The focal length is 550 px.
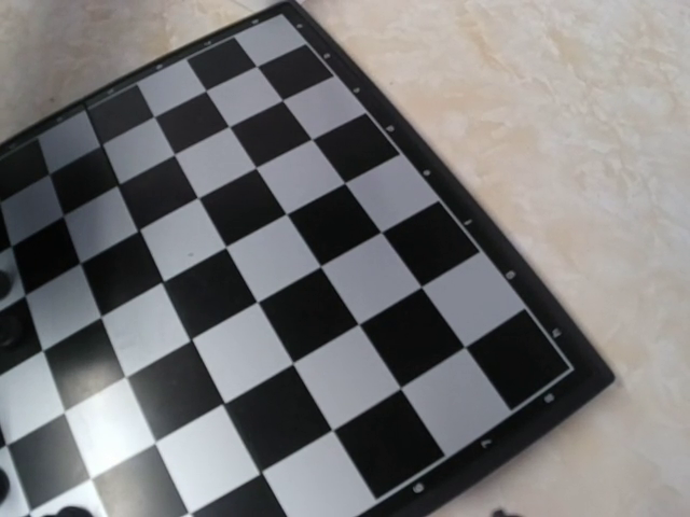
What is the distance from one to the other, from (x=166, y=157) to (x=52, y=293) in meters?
0.088

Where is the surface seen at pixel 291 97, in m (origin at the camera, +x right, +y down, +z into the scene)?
(-0.025, -0.085, 0.284)

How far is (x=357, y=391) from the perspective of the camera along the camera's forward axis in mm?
215

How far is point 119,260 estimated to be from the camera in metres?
0.246

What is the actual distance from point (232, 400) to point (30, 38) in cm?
31.2

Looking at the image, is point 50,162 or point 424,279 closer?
point 424,279

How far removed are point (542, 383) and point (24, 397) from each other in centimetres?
22.1

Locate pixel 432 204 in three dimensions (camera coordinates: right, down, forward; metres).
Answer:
(0.043, -0.025, 0.250)

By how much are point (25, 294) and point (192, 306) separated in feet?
0.284

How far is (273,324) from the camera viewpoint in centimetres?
22.9

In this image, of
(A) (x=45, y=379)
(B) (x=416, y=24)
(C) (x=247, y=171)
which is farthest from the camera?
(B) (x=416, y=24)

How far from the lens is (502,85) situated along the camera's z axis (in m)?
0.302

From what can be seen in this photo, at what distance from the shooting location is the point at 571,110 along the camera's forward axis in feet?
0.958

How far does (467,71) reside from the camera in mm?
308

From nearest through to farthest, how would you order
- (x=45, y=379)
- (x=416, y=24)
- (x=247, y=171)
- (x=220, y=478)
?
(x=220, y=478)
(x=45, y=379)
(x=247, y=171)
(x=416, y=24)

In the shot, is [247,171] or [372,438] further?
[247,171]

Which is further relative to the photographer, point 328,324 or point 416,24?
point 416,24

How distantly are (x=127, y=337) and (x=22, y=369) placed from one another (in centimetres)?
5.3

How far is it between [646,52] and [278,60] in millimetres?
231

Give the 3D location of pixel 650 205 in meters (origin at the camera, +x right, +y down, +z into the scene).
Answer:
(0.162, -0.028, 0.263)

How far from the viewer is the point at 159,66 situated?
302mm

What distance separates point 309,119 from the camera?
27.6 cm

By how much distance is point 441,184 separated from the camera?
254 millimetres
